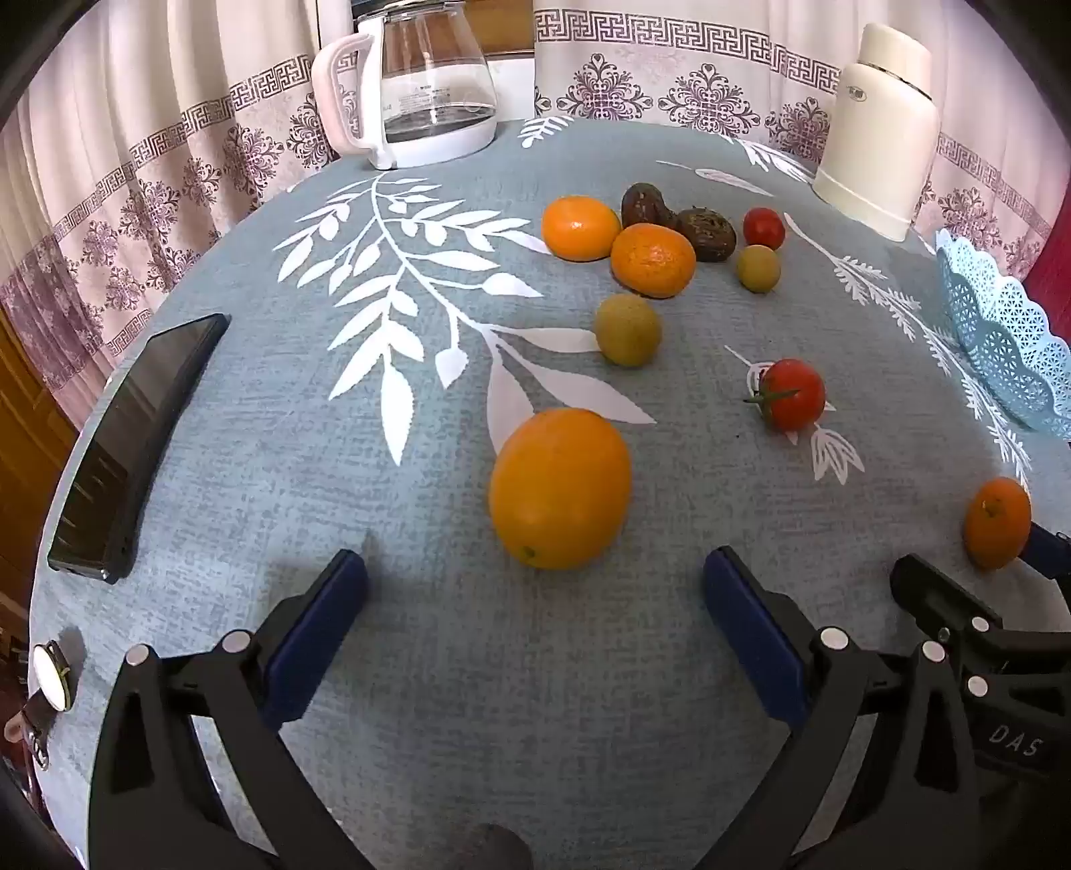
> Check whether the width of the larger orange at column 563, row 472 is under 5 centimeters.
yep
> Distance, the larger orange at column 563, row 472 to the large smooth orange at column 582, row 227?
14.4 centimeters
